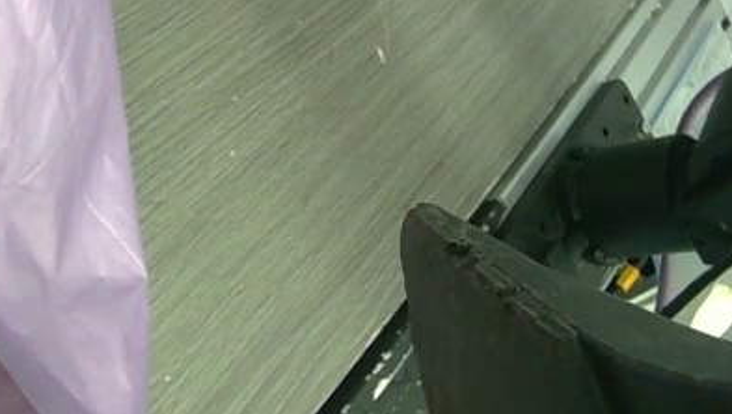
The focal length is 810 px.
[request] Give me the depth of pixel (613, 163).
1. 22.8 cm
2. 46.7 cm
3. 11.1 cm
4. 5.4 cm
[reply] 2.
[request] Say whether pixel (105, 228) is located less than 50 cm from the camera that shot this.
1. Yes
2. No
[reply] 1.
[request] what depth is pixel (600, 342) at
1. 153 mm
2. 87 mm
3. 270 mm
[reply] 2.
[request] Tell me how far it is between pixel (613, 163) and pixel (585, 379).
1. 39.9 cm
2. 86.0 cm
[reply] 1.
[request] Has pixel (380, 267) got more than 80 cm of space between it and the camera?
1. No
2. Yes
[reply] 1.
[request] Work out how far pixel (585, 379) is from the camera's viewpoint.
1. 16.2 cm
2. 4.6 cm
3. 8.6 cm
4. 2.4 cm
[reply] 3.
